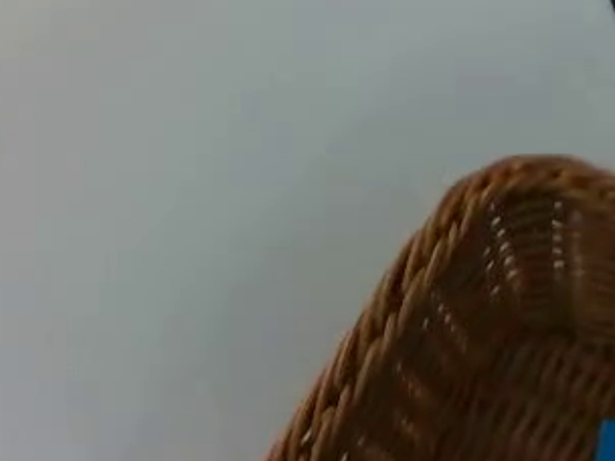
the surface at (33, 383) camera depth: 453 millimeters
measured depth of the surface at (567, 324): 415 millimeters
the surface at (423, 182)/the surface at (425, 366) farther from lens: the surface at (423, 182)
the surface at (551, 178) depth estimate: 382 millimeters
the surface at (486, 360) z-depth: 412 millimeters
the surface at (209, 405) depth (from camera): 438 millimeters
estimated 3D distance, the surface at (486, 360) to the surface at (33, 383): 165 millimeters
